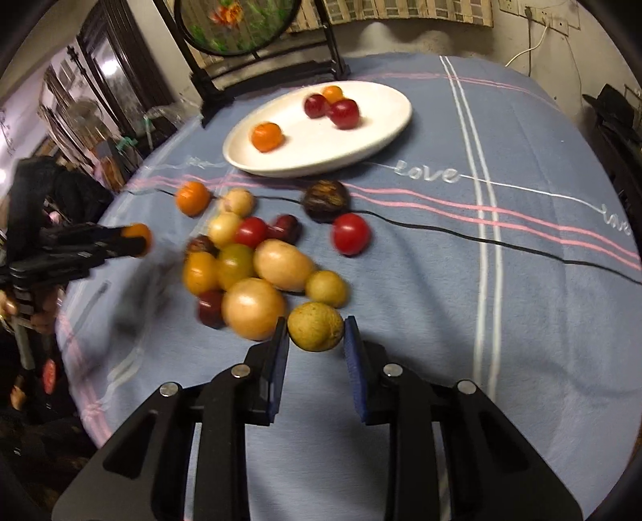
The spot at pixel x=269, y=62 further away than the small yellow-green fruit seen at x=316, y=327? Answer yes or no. yes
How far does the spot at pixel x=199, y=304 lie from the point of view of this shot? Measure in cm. 18.6 cm
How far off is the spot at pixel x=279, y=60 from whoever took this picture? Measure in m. 0.909 m
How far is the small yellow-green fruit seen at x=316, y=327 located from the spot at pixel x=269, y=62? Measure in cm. 133.9 cm
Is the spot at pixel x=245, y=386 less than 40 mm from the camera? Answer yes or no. no
